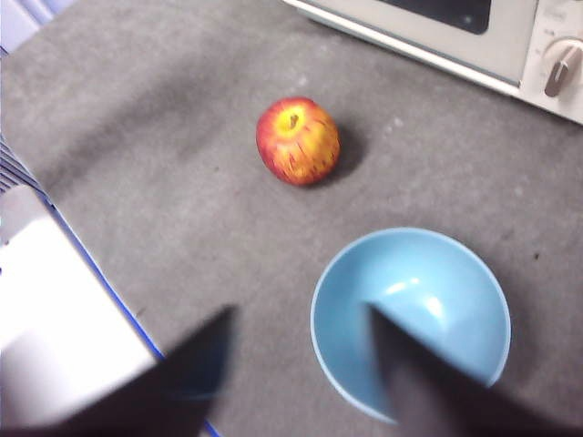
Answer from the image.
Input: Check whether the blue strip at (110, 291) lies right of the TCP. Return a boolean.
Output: False
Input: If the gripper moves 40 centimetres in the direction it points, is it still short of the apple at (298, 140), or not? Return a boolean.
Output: False
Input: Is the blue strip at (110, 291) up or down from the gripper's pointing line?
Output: Down.
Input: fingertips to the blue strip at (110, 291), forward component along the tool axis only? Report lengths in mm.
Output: 237 millimetres.
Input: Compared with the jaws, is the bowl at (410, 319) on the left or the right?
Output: Right.
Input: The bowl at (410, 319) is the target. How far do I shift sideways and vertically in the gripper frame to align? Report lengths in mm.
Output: 83 millimetres right, then 110 millimetres down.
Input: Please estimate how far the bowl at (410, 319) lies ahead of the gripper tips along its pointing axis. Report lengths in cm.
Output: 15 centimetres.
